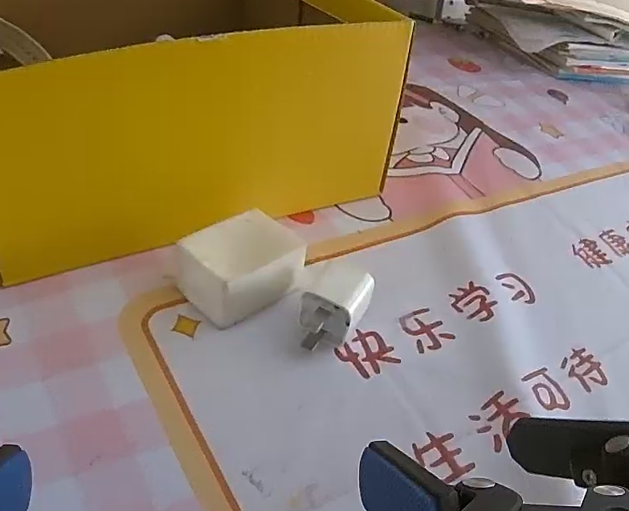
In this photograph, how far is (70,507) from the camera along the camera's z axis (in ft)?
0.66

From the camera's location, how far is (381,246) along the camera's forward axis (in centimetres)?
34.8

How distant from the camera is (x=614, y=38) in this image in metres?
0.62

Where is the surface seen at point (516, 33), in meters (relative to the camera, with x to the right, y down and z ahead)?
(0.236, -0.250, 0.621)

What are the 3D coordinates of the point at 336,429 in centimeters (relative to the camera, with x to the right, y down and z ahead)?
(1.1, 7.3, 24.8)

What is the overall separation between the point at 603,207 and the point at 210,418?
348 mm

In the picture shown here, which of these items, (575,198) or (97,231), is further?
(575,198)

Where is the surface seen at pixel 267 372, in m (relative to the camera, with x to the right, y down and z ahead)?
(-0.020, 0.052, 0.266)

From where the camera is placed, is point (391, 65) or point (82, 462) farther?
point (391, 65)

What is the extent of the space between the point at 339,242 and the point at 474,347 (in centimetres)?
9.9

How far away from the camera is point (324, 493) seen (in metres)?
0.22

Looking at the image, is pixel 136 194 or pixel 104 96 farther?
pixel 136 194

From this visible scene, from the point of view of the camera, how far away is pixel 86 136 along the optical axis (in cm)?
25.3

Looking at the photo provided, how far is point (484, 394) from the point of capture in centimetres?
27.4

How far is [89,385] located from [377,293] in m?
0.15

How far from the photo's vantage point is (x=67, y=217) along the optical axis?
274 millimetres

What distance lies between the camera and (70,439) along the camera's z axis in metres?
0.22

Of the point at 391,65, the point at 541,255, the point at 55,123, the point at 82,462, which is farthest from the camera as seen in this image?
the point at 541,255

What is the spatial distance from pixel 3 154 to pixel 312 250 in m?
0.17

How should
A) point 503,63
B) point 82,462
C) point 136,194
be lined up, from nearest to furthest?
point 82,462 → point 136,194 → point 503,63

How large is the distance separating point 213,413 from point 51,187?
0.421 feet

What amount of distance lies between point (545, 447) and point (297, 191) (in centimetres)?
22.0

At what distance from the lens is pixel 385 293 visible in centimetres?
31.8
